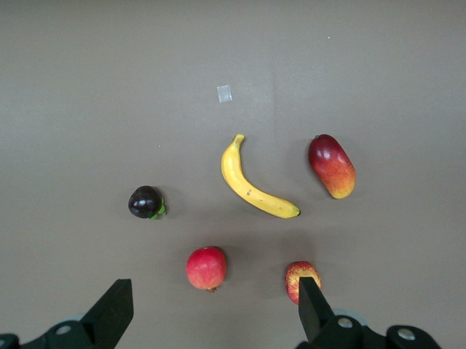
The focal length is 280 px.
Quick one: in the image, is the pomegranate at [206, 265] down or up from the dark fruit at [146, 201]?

down

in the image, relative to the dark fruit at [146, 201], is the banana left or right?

right

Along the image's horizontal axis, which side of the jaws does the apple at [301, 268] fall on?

right

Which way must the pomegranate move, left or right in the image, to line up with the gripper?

right

